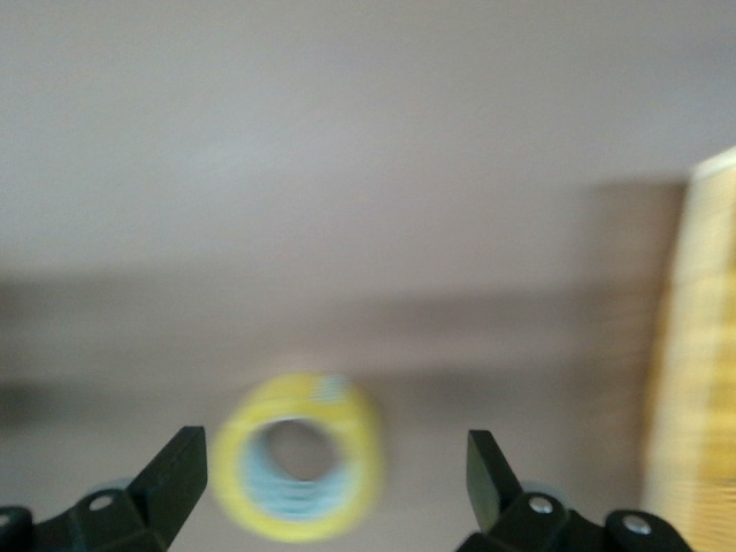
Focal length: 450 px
The spot at pixel <661, 528> sits 0.094 m from the camera.
In this image, the depth of the spot at pixel <539, 162> is roughly 0.324 m.
From the camera's viewpoint, the farther of the spot at pixel <91, 344> and the spot at pixel <191, 496> is the spot at pixel <91, 344>.
The 3D distance between the spot at pixel <167, 366> and the spot at pixel <191, 496> comes to 0.233 m.
As far as I can tell, the spot at pixel <537, 324> is 0.336 m from the camera.
The distance from the spot at pixel <537, 324> to the spot at pixel <91, 344> is 0.346 m.
The z-distance from the camera to the spot at pixel <572, 299> is 0.333 m.
distance from the spot at pixel <539, 162> to the spot at pixel <572, 299> is roughly 0.105 m
